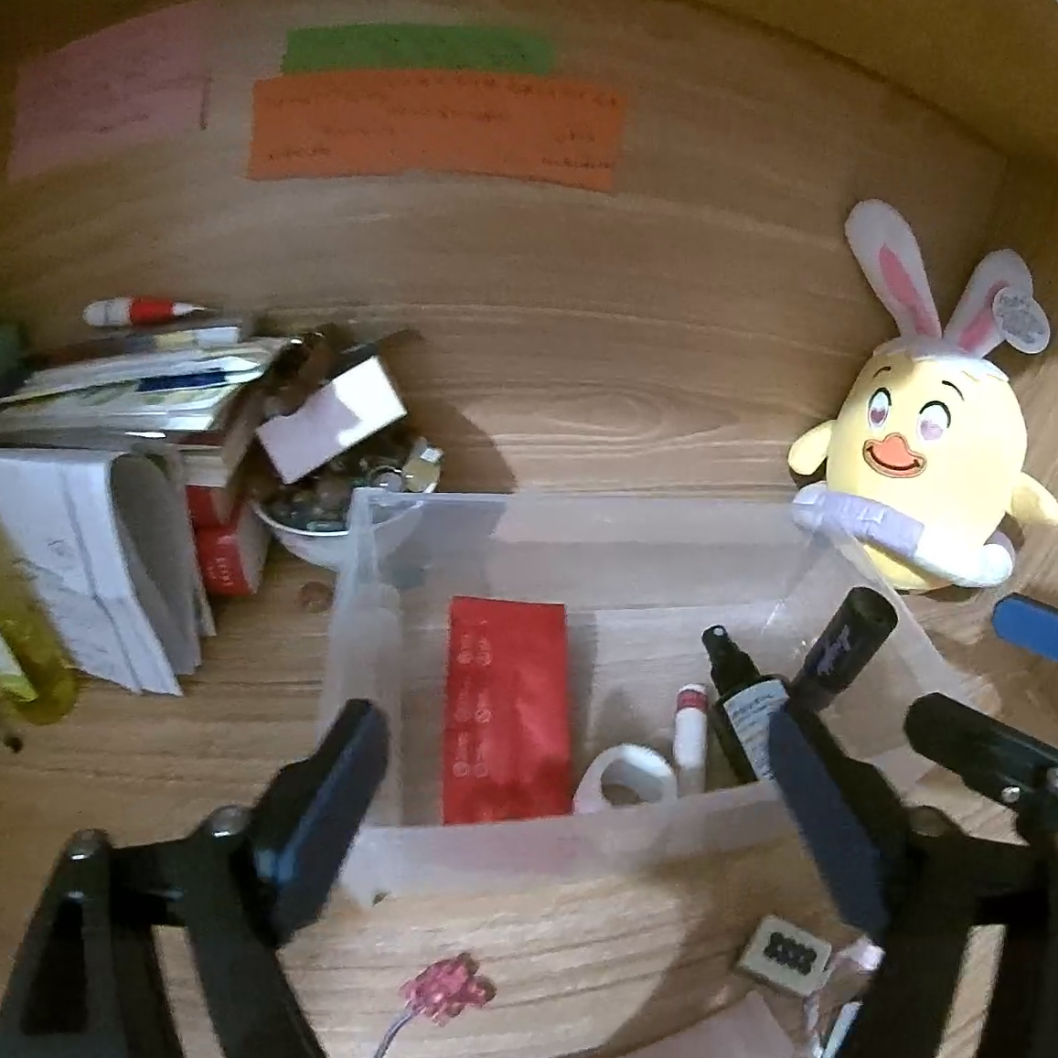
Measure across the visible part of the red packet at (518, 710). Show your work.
Physical size ≈ 5.4 cm
Opposite edges: (444, 710), (568, 710)
Size in pixels = 568 − 444 = 124 px
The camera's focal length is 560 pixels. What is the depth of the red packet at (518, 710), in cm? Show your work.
Depth = focal length × physical size ÷ size in pixels = 560 × 5.4 ÷ 124 = 24.4 cm
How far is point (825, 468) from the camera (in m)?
0.427
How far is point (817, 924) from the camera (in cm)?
19.1
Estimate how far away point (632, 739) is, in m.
0.258
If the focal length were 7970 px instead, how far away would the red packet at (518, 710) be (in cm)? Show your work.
Depth = focal length × physical size ÷ size in pixels = 7970 × 5.4 ÷ 124 = 347.1 cm
